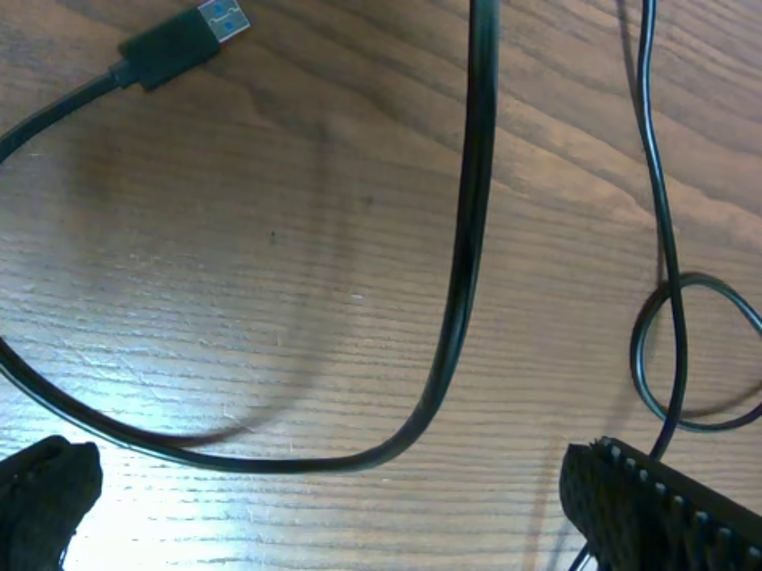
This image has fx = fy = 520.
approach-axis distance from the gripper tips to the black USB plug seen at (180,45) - 0.104 meters.
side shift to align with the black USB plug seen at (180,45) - Left 0.047 meters.
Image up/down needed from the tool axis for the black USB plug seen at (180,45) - Up.
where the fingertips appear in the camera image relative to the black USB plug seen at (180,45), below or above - Below.
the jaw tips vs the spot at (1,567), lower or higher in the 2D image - Higher.
